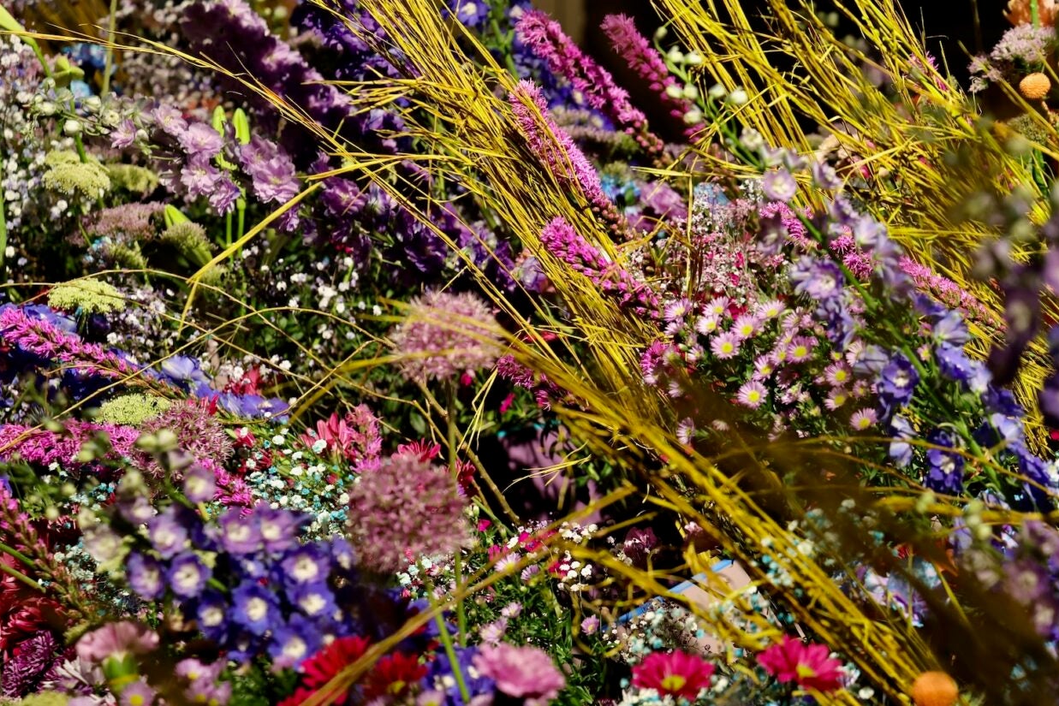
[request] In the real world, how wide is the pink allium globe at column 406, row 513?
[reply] 0.07 meters
